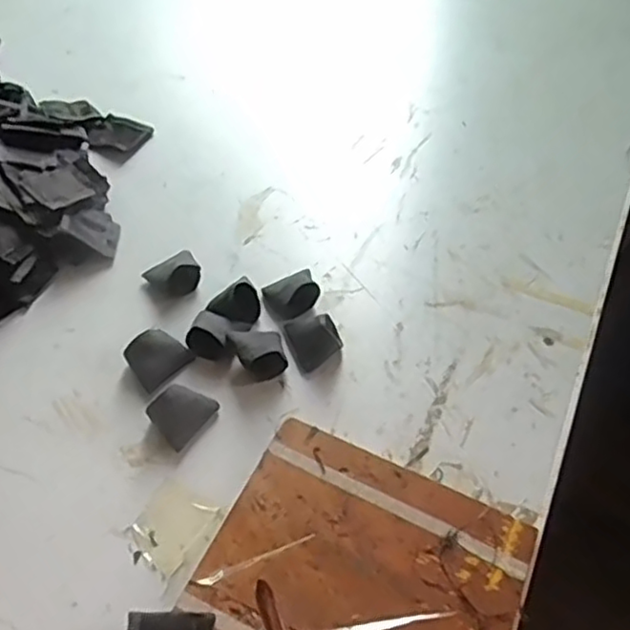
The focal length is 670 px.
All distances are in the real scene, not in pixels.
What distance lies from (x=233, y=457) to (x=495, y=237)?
0.968 feet

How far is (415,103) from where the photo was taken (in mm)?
676

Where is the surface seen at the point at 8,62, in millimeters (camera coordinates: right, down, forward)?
(-334, -275, 729)

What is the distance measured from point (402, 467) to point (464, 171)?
1.011ft

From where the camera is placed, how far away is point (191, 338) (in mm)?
497

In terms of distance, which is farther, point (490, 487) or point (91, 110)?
point (91, 110)

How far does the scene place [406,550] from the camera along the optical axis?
0.41 metres

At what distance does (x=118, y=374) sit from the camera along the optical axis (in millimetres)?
492

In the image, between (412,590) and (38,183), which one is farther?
(38,183)

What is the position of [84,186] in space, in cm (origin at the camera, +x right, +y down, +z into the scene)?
(-20.2, -11.3, 58.8)

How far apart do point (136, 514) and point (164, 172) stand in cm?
32.7

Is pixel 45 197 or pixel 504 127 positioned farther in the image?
pixel 504 127

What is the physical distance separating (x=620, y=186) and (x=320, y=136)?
28.4cm

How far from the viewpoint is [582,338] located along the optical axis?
0.51m

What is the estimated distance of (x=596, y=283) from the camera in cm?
54.6

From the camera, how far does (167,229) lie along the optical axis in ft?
1.91

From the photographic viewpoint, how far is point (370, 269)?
55.7cm

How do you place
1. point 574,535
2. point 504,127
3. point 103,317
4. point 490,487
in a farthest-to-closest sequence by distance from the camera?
point 574,535, point 504,127, point 103,317, point 490,487

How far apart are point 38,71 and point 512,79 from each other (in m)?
0.50

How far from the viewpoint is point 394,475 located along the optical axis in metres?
0.43

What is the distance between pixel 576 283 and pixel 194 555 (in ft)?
1.18

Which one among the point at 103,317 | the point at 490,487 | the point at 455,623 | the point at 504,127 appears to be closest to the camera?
the point at 455,623

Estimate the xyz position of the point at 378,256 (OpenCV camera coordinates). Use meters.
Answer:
(0.054, -0.050, 0.565)
